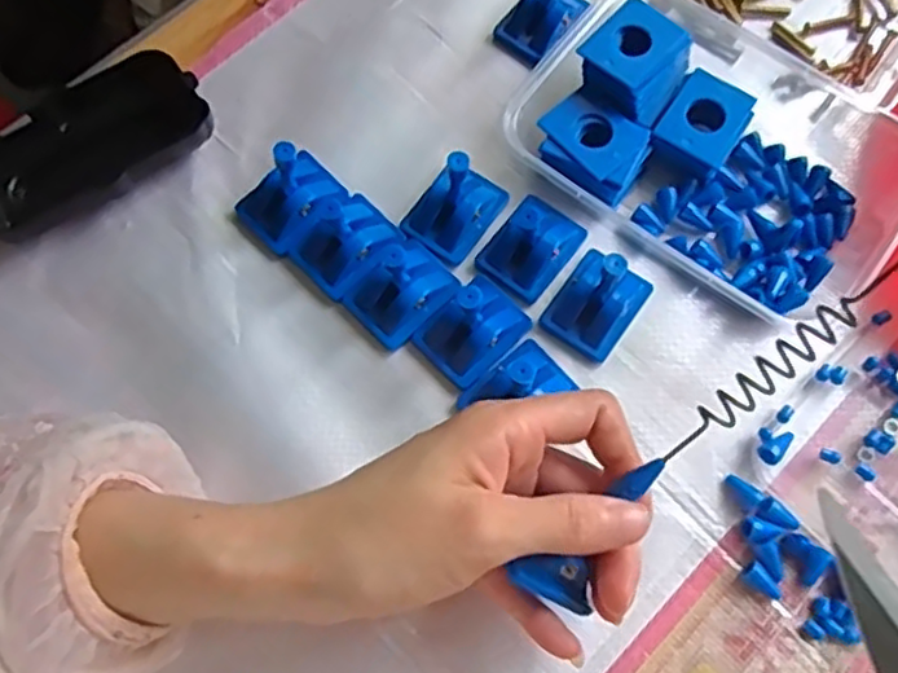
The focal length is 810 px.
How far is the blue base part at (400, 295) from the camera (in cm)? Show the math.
Opposite edges: (435, 257), (365, 327)
True span: about 4.4 cm
Span in the image = sqrt((435 - 365)^2 + (327 - 257)^2) = 99 px
Depth = focal length * true span / span in the image = 810 * 4.4 / 99 = 36.0 cm
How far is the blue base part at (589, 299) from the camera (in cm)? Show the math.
Opposite edges: (627, 261), (567, 345)
True span: about 4.4 cm
Span in the image = sqrt((627 - 567)^2 + (345 - 261)^2) = 103 px
Depth = focal length * true span / span in the image = 810 * 4.4 / 103 = 34.6 cm
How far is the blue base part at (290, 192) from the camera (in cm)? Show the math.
Opposite edges: (317, 160), (248, 229)
True span: about 4.3 cm
Span in the image = sqrt((317 - 248)^2 + (229 - 160)^2) = 98 px
Depth = focal length * true span / span in the image = 810 * 4.3 / 98 = 35.5 cm
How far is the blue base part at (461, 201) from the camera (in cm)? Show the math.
Opposite edges: (468, 155), (408, 234)
True span: about 4.4 cm
Span in the image = sqrt((468 - 408)^2 + (234 - 155)^2) = 99 px
Depth = focal length * true span / span in the image = 810 * 4.4 / 99 = 36.0 cm
